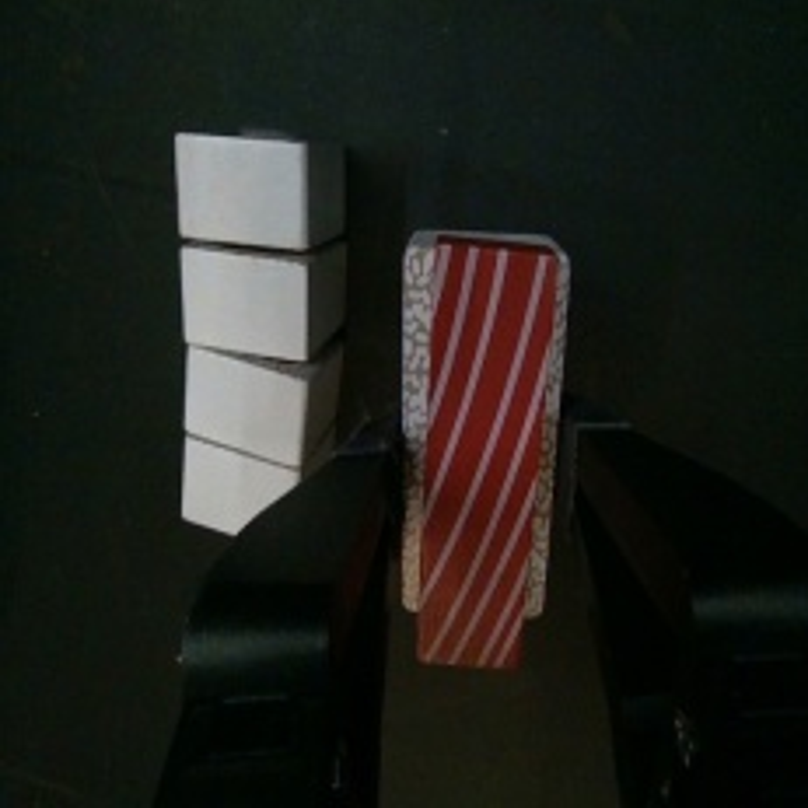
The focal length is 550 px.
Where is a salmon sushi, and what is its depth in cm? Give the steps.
Pixel: (487, 438)
Endpoints: (407, 449), (554, 449)
Size in the image = 554 - 407 = 147 px
True size: about 3.2 cm
Distance = focal length * true size / size in the image = 550 * 3.2 / 147 = 12.0 cm
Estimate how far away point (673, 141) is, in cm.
15.0
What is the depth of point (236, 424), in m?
0.15
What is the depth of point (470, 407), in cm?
11.9
